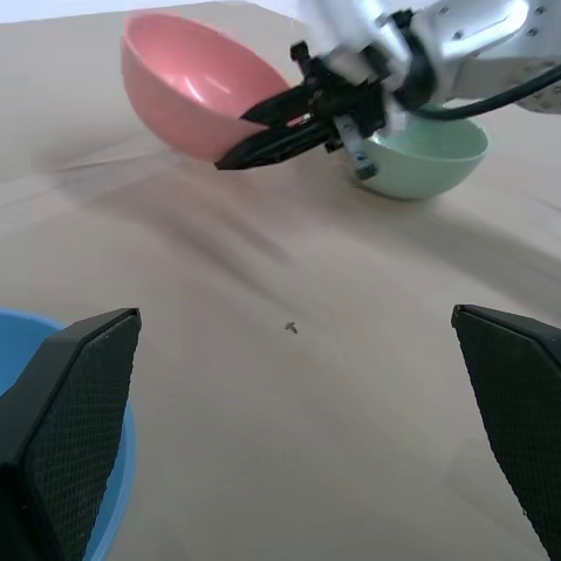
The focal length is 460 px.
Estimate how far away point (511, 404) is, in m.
0.081
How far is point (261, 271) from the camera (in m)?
0.296
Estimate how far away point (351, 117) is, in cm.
29.2
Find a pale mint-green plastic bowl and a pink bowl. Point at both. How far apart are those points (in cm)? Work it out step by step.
Pale mint-green plastic bowl: pixel (425, 159), depth ≈ 35.5 cm
Pink bowl: pixel (191, 80), depth ≈ 36.5 cm
Gap in the image plane ≈ 19.4 cm
Depth gap = 36.5 - 35.5 = 1.0 cm
Total distance = √(gap in the image plane² + depth gap²) = √(19.4² + 1.0²) = 19.4 cm
